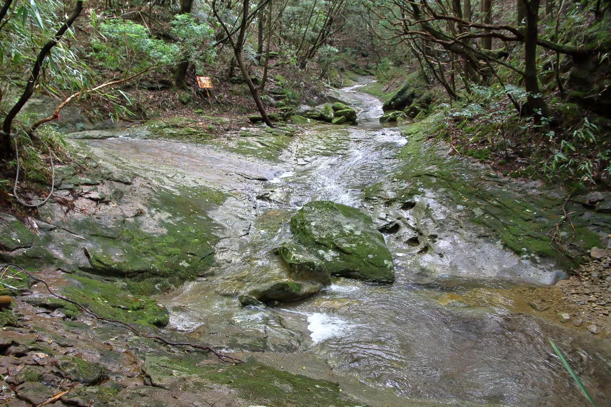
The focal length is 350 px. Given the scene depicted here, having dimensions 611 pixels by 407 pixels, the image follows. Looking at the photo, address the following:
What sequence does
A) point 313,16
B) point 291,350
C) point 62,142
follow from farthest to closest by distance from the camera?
point 313,16
point 62,142
point 291,350

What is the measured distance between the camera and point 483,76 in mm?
9945

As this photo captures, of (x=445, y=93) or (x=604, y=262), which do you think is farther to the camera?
(x=445, y=93)

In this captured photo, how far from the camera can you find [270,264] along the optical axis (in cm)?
539

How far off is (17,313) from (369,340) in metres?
3.08

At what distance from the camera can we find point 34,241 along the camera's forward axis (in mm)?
3732

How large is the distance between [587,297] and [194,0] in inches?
660

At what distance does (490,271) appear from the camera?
5180 mm

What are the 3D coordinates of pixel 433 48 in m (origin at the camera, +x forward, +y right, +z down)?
(11.67, 4.30, -5.21)

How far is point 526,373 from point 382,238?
3.00 meters

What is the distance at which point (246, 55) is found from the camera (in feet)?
49.6

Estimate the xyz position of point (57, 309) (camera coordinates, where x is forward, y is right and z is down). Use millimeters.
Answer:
(2668, -1903, 814)

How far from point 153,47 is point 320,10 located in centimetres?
1207

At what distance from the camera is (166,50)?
33.0ft

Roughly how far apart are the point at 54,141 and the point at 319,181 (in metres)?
5.47

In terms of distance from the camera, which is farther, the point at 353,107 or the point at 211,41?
the point at 353,107

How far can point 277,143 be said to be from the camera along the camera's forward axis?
36.8 feet

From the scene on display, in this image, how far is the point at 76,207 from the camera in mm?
4613

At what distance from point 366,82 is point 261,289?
29084mm

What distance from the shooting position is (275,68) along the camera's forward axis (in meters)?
19.0

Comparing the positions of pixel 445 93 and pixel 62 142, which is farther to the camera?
pixel 445 93

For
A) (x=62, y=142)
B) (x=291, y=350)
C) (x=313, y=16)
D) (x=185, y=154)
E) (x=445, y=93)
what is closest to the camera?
(x=291, y=350)

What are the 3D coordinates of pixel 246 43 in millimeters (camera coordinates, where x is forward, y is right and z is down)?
(17000, -2890, -7840)
